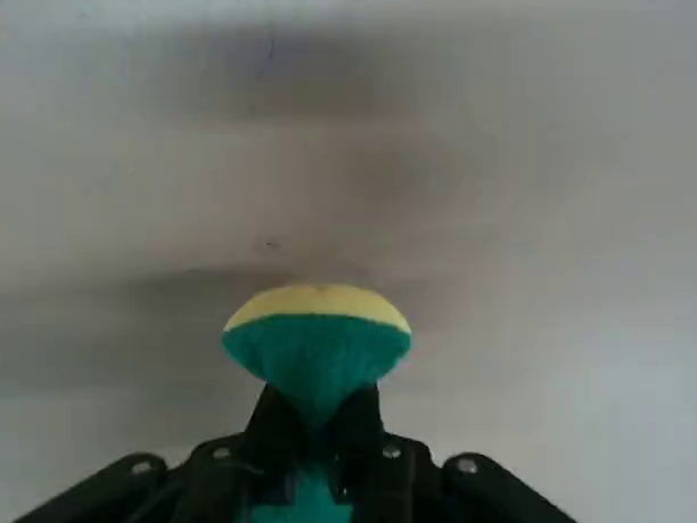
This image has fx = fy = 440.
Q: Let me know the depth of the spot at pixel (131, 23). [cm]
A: 14 centimetres.
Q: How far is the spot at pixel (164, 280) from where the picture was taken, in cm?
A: 19 centimetres.
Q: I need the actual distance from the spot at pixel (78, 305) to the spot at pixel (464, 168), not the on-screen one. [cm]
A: 17 centimetres.
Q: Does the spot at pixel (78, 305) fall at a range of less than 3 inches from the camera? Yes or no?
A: No.
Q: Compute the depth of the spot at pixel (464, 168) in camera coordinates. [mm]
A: 180 millimetres.
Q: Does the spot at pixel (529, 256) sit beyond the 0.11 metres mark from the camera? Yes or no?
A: Yes.
